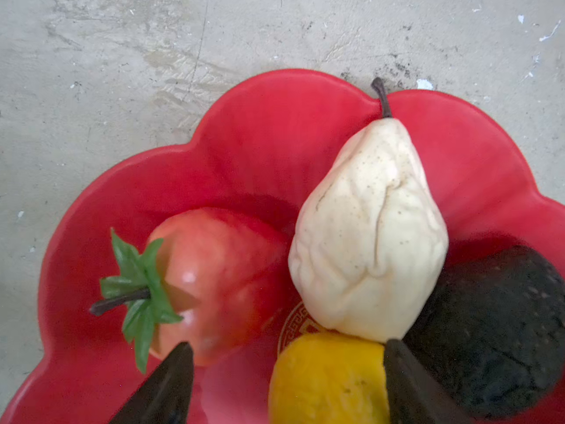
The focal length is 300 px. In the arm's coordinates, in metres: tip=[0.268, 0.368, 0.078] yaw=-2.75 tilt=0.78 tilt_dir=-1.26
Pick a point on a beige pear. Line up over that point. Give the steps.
Beige pear: pixel (367, 238)
Spot straight below the gripper: (280, 351)
Error right in the image ≈ 0.032 m
Error up in the image ≈ 0.036 m
Image right, in the arm's axes = (cos(yaw), sin(yaw)) = (cos(-2.75), sin(-2.75)) = (-0.924, -0.382)
Image up, in the arm's axes = (-sin(yaw), cos(yaw)) = (0.382, -0.924)
Move = error right × image right + error up × image up = 0.032 × (-0.924, -0.382) + 0.036 × (0.382, -0.924) = (-0.016, -0.045) m
Goal = tip + move = (0.268, 0.368) + (-0.016, -0.045) = (0.252, 0.323) m
Distance to move = √((-0.016)² + (-0.045)²) = 0.048 m
Lined up already (within 0.02 m)? 0.048 ≥ 0.02, so no
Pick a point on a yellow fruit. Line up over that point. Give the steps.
Yellow fruit: pixel (326, 394)
Spot straight below the gripper: (280, 351)
Error right in the image ≈ 0.013 m
Error up in the image ≈ -0.008 m
Image right, in the arm's axes = (cos(yaw), sin(yaw)) = (cos(-2.75), sin(-2.75)) = (-0.924, -0.382)
Image up, in the arm's axes = (-sin(yaw), cos(yaw)) = (0.382, -0.924)
Move = error right × image right + error up × image up = 0.013 × (-0.924, -0.382) + (-0.008) × (0.382, -0.924) = (-0.015, 0.002) m
Goal = tip + move = (0.268, 0.368) + (-0.015, 0.002) = (0.253, 0.370) m
Distance to move = √((-0.015)² + 0.002²) = 0.015 m
Lined up already (within 0.02 m)? 0.015 < 0.02, so yes
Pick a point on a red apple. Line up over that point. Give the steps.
Red apple: pixel (226, 276)
Spot straight below the gripper: (280, 351)
Error right in the image ≈ -0.020 m
Error up in the image ≈ 0.025 m
Image right, in the arm's axes = (cos(yaw), sin(yaw)) = (cos(-2.75), sin(-2.75)) = (-0.924, -0.382)
Image up, in the arm's axes = (-sin(yaw), cos(yaw)) = (0.382, -0.924)
Move = error right × image right + error up × image up = -0.020 × (-0.924, -0.382) + 0.025 × (0.382, -0.924) = (0.028, -0.015) m
Goal = tip + move = (0.268, 0.368) + (0.028, -0.015) = (0.296, 0.353) m
Distance to move = √(0.028² + (-0.015)²) = 0.032 m
Lined up already (within 0.02 m)? 0.032 ≥ 0.02, so no
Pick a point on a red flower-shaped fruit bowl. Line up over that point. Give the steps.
Red flower-shaped fruit bowl: pixel (504, 184)
Spot straight below the gripper: (280, 351)
Error right in the image ≈ 0.109 m
Error up in the image ≈ 0.064 m
Image right, in the arm's axes = (cos(yaw), sin(yaw)) = (cos(-2.75), sin(-2.75)) = (-0.924, -0.382)
Image up, in the arm's axes = (-sin(yaw), cos(yaw)) = (0.382, -0.924)
Move = error right × image right + error up × image up = 0.109 × (-0.924, -0.382) + 0.064 × (0.382, -0.924) = (-0.076, -0.101) m
Goal = tip + move = (0.268, 0.368) + (-0.076, -0.101) = (0.192, 0.267) m
Distance to move = √((-0.076)² + (-0.101)²) = 0.126 m
Lined up already (within 0.02 m)? 0.126 ≥ 0.02, so no
